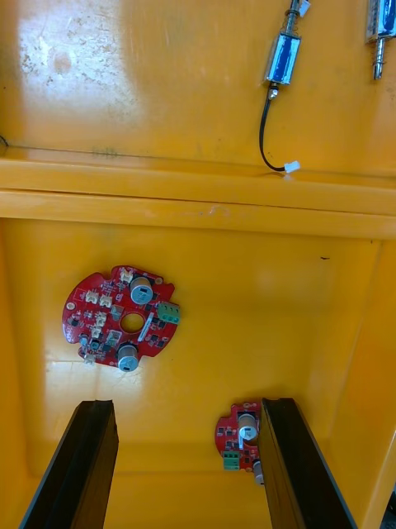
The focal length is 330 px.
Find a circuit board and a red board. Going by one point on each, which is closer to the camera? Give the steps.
Circuit board: pixel (95, 312), depth: about 25.2 cm
Red board: pixel (226, 436), depth: about 31.5 cm
Depths: 25.2 < 31.5
Answer: circuit board
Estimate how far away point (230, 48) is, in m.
0.21
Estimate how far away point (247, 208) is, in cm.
18.4
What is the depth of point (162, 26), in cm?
20.8
